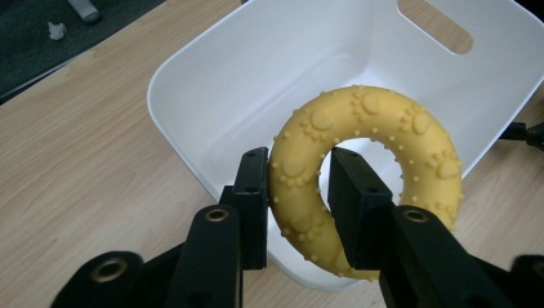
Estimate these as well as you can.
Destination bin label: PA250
81 cm — is the cut-out handle @ (x=433, y=25) closer than that to the camera? Answer: Yes.
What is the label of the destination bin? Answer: PA250
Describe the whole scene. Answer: A black two-fingered gripper holds a bumpy yellow ring decorated with paw prints. Behind it, an open white bin with a cut-out handle sits on a light wood-look surface. A dark area with a couple of small items is visible at the top left.
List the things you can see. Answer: A yellow ring with paw prints, a white plastic bin, black gripper fingers and a wooden surface are in view.
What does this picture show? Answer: A black gripper is holding a yellow ring with raised paw prints over a white plastic bin.
